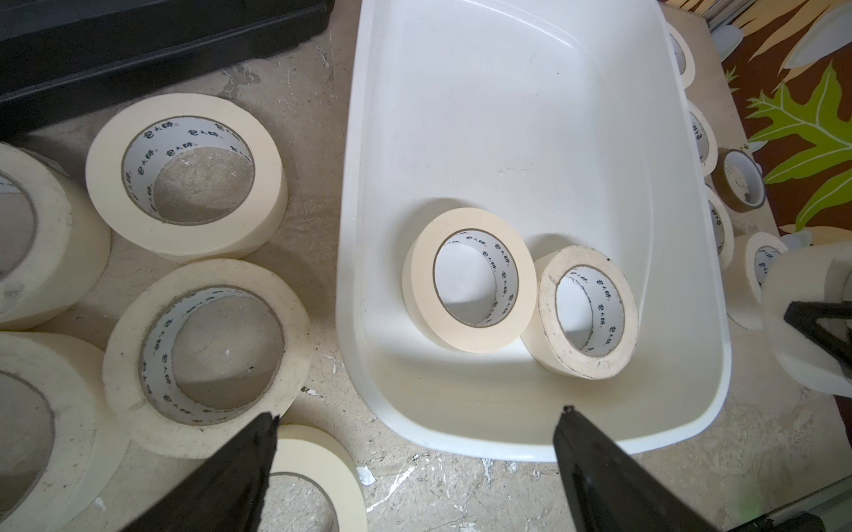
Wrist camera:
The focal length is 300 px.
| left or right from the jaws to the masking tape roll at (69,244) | left |
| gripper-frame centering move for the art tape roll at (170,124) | 18.5 centimetres to the left, then 7.3 centimetres up |
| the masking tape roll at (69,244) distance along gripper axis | 10.5 centimetres |
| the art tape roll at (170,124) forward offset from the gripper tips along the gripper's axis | 17.4 centimetres |
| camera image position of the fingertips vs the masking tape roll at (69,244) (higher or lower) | lower |
